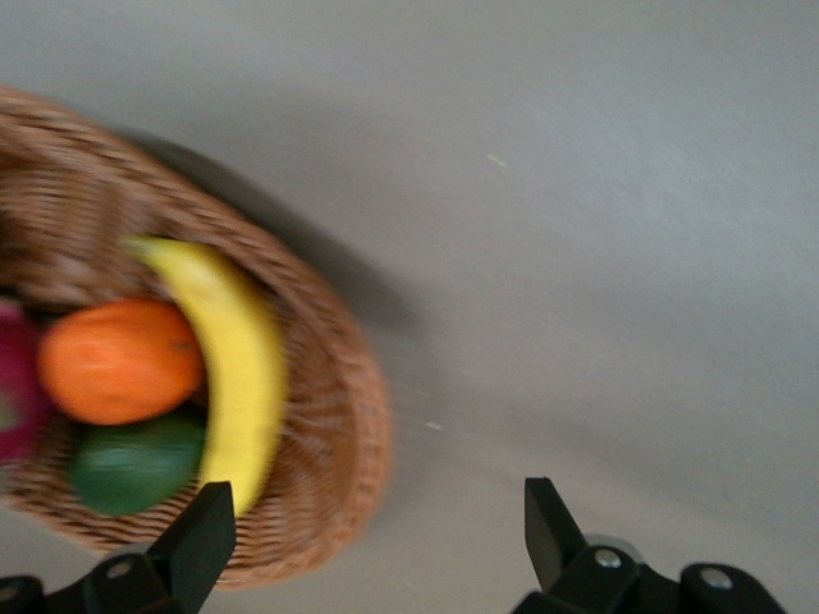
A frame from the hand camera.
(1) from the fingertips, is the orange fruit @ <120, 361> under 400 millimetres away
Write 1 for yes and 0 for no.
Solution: 1
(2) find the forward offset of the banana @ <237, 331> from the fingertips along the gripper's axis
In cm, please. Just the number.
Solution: 11.4
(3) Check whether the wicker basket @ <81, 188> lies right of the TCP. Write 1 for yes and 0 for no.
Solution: 0
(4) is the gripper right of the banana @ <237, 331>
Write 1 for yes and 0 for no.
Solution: 1
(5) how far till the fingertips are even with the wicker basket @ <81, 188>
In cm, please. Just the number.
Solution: 14.4
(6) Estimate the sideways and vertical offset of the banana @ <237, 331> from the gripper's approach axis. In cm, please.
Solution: left: 8.5 and up: 3.4
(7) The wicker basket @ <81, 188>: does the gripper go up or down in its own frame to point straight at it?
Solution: up
